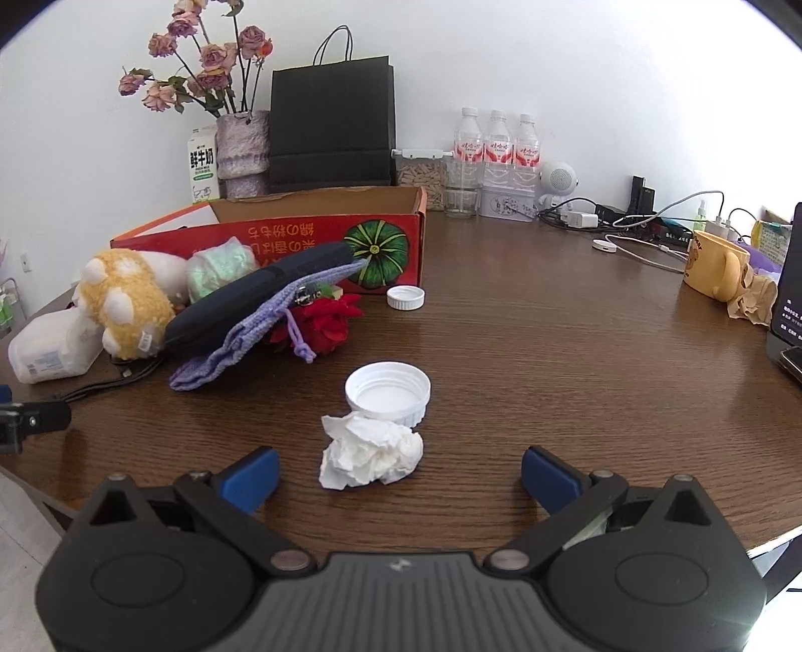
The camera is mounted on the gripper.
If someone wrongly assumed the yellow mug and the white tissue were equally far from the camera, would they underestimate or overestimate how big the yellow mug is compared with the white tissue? Underestimate
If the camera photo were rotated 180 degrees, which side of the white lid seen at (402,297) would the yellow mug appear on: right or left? Left
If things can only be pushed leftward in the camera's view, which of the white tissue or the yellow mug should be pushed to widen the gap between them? The white tissue
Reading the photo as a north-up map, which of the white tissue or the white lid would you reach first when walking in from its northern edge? The white lid
